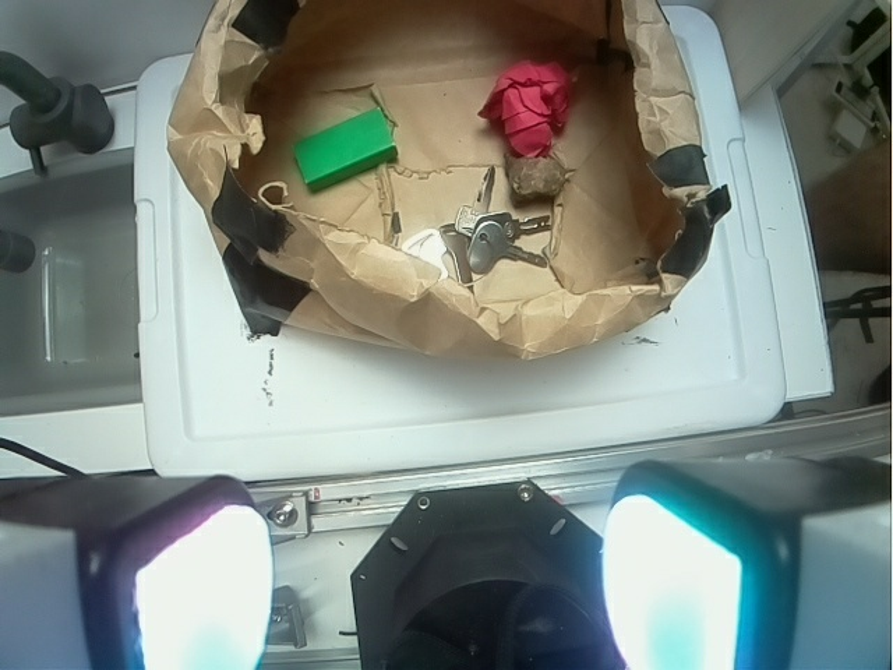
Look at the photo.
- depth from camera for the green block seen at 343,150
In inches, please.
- The estimated depth of the green block seen at 343,150 from the camera is 11.3 inches.
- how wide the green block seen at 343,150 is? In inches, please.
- The span of the green block seen at 343,150 from edge to edge is 1.3 inches.
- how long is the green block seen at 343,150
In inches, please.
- A ruler laid along the green block seen at 343,150 would read about 2.4 inches.
